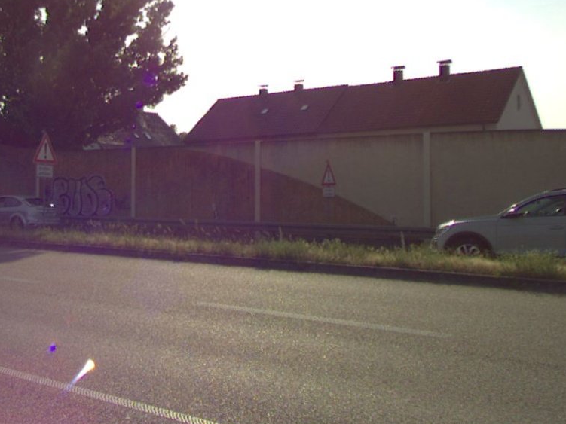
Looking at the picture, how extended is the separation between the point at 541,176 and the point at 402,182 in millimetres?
3835

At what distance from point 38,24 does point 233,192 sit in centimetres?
1971

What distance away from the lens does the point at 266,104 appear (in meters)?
56.7

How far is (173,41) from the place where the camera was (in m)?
42.6

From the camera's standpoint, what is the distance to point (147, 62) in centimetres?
4321

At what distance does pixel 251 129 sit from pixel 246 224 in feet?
88.5

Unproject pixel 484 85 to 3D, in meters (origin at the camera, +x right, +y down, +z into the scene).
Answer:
(11.73, -7.47, 48.78)

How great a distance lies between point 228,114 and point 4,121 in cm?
2326

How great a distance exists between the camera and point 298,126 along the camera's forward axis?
171 feet

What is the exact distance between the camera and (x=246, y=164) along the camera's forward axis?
27.7m

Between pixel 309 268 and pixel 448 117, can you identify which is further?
pixel 448 117

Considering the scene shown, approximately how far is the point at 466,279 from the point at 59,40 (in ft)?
88.4

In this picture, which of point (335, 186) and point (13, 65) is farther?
point (13, 65)

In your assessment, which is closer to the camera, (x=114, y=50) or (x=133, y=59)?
(x=114, y=50)

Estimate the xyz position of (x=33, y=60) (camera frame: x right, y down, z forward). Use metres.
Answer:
(-12.08, -7.22, 35.08)

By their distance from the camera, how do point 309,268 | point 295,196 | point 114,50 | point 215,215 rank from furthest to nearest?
1. point 114,50
2. point 215,215
3. point 295,196
4. point 309,268

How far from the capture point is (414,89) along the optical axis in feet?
169

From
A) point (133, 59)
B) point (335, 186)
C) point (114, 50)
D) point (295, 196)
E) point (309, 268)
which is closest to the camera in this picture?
point (309, 268)

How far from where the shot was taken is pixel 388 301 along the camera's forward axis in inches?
400

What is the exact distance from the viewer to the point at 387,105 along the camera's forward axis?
166 ft

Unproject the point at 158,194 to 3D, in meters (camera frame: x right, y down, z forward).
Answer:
(-4.90, -0.65, 29.78)

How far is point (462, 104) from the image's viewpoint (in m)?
47.8

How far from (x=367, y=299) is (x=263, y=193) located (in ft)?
56.7
